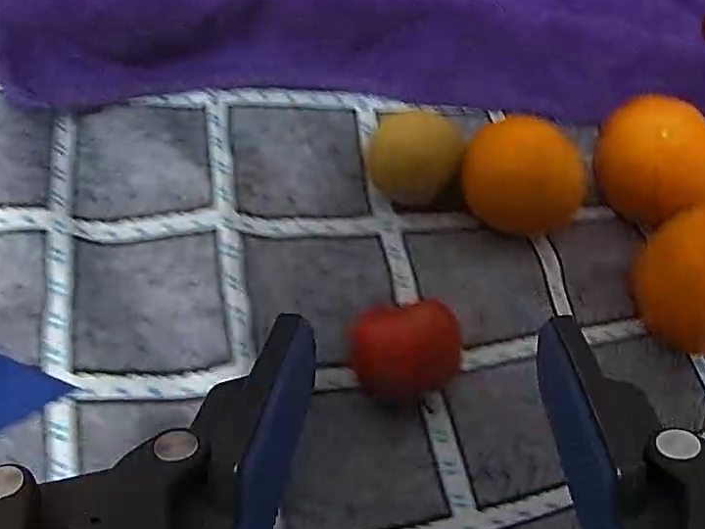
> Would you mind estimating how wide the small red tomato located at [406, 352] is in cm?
2.3
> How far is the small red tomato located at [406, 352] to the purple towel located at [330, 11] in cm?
8.5
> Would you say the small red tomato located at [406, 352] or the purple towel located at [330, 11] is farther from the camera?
purple towel
